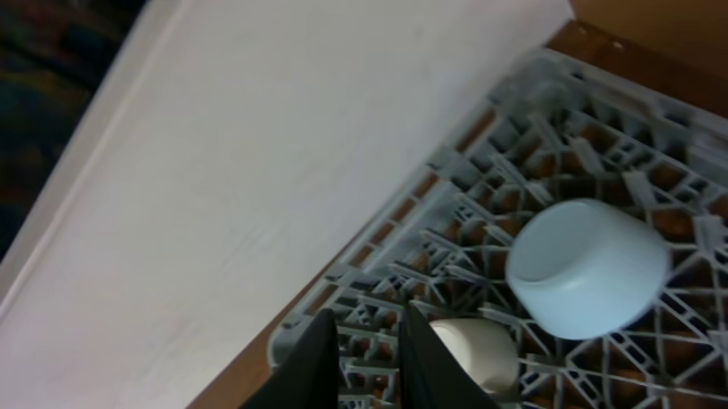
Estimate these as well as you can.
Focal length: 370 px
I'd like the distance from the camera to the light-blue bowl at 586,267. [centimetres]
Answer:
About 27.4 centimetres
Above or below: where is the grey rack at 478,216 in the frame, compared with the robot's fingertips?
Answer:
Above
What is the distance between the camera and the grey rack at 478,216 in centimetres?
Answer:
About 44.0 centimetres
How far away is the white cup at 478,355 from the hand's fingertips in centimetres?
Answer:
About 25.1 centimetres
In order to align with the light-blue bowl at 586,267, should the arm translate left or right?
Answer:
Right
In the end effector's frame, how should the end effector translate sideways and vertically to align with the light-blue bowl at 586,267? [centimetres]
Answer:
16.8 centimetres to the right / 8.7 centimetres down
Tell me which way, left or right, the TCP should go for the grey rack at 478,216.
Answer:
Right
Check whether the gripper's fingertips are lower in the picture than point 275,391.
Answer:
No
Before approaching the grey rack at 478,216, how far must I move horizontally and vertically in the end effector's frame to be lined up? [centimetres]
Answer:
13.8 centimetres to the right / 12.6 centimetres down
